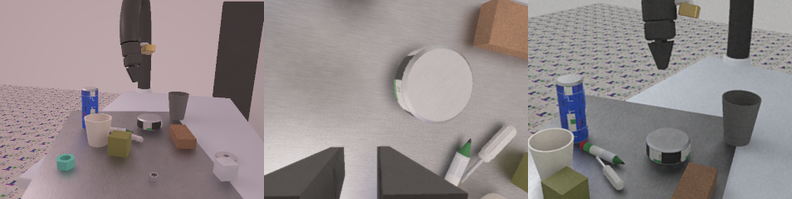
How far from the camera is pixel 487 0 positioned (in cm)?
27.3

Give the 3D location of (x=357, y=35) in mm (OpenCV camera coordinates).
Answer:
(-42, -70, 230)

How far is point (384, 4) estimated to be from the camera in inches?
9.22

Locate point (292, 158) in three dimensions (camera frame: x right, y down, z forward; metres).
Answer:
(-0.114, 0.064, 0.226)

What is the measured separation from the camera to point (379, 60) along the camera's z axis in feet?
0.79

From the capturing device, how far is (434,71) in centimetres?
22.5

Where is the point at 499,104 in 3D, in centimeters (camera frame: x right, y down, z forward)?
(13.9, 0.6, 30.1)

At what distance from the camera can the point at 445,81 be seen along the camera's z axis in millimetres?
231

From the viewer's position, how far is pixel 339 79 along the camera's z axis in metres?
0.23

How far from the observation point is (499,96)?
0.30 metres

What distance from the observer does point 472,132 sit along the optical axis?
294 mm

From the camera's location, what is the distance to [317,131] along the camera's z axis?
0.23 meters
